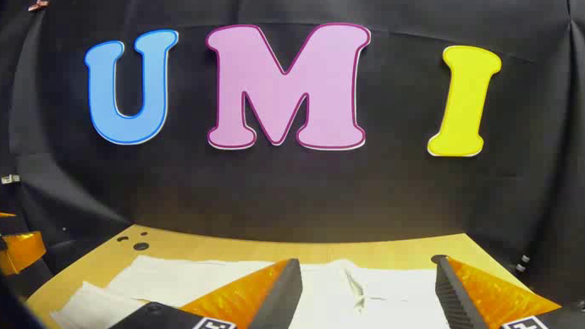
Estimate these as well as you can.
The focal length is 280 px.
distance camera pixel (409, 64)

It's roughly 538 millimetres from the lens.

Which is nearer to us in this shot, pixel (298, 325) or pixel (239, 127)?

It's pixel (298, 325).

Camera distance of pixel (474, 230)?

Its depth is about 685 millimetres.

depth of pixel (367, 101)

579 millimetres from the camera.

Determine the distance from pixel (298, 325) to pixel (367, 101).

About 543 millimetres apart.

